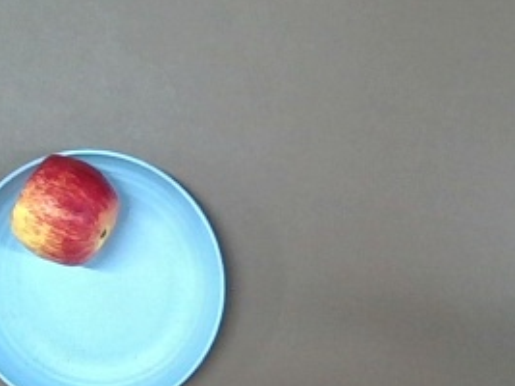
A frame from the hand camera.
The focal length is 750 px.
Input: Tapping the blue plate near (103, 327) on its right edge sends it which way, away from the centre or toward the centre of the image? Answer in JSON.
Output: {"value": "away from the centre"}
Input: Reading the photo left to right like a line of English text, do you come to the apple before or after the photo's centre? Answer in JSON.
Output: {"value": "before"}
